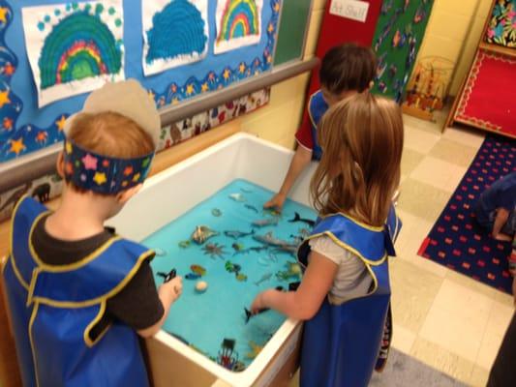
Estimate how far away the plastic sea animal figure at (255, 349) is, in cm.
108.1
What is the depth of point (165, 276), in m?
1.20
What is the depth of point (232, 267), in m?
1.32
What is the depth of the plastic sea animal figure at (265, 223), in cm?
152.5
